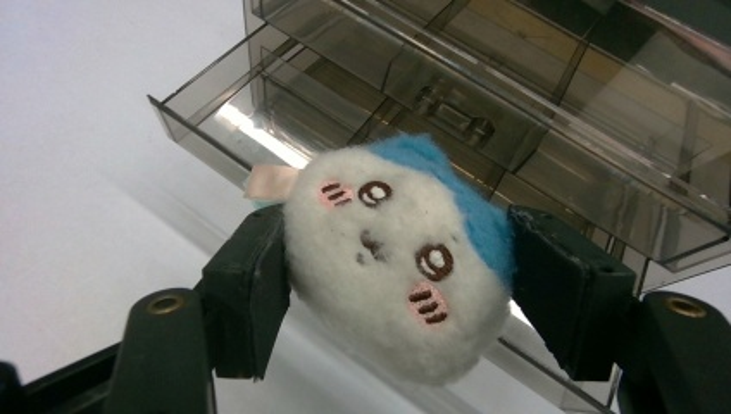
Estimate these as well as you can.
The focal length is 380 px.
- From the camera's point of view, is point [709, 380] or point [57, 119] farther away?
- point [57, 119]
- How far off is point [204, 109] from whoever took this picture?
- about 0.187 m
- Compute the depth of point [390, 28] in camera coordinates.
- about 0.150 m
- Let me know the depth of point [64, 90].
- about 0.227 m
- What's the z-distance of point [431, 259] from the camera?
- about 0.068 m
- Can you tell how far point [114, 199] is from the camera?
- about 0.200 m
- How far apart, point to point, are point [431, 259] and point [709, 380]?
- about 0.040 m
